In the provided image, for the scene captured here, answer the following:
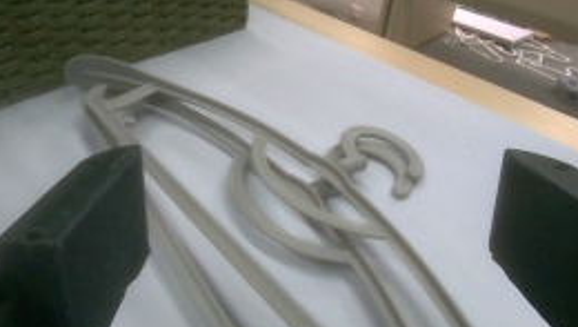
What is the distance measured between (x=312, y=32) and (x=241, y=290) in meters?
0.359

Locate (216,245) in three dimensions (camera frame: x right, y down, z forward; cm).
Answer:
(-4.3, 4.8, 28.8)

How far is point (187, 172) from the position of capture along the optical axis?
337 mm

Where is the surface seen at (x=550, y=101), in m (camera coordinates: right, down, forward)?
(1.024, -0.246, 1.911)

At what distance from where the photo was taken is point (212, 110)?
0.361 metres

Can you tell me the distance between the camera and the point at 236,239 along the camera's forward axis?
0.294 meters

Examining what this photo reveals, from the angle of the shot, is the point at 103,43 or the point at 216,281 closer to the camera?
the point at 216,281

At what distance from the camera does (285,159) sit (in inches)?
14.12

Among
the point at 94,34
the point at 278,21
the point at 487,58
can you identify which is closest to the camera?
the point at 94,34

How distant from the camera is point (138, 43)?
44.3 cm

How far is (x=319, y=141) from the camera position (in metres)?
0.382

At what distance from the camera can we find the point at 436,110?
1.427ft

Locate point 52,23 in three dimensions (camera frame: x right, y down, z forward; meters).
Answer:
(-0.189, -0.112, 0.373)

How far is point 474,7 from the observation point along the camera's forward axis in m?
1.690

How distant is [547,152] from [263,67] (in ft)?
0.854

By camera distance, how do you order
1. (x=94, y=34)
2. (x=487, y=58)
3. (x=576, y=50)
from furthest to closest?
(x=576, y=50)
(x=487, y=58)
(x=94, y=34)

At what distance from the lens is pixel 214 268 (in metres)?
0.276

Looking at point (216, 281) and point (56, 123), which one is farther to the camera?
point (56, 123)

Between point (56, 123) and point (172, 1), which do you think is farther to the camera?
point (172, 1)

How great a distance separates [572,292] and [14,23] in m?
0.391

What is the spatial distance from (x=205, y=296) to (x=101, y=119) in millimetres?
154

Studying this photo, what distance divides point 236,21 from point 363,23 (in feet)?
6.299
